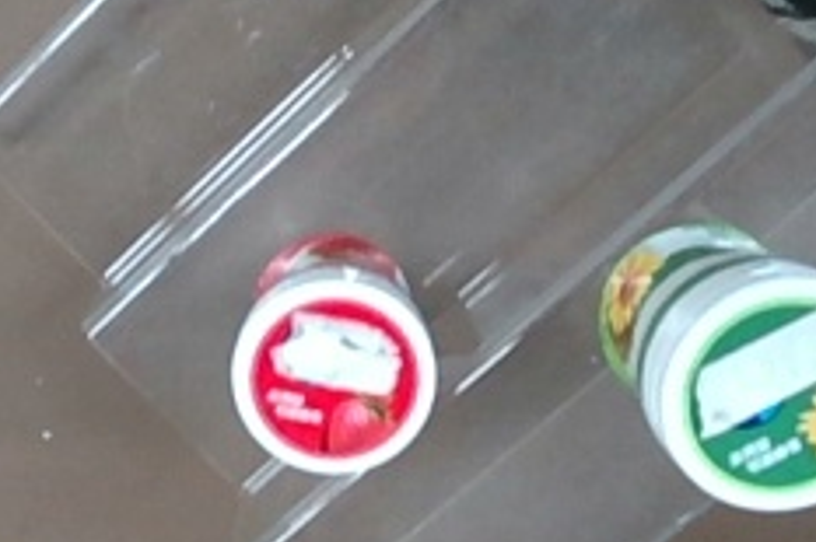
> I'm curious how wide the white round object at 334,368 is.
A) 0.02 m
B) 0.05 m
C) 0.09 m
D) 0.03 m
B) 0.05 m
